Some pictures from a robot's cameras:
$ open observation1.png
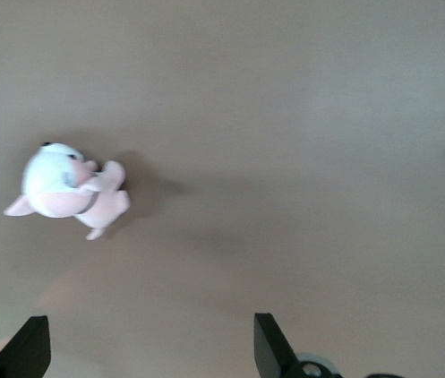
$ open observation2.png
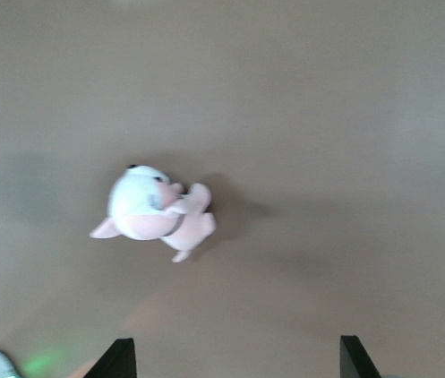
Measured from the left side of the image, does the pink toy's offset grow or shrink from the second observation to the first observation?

Shrink

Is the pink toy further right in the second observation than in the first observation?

Yes

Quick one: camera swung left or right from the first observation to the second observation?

Left

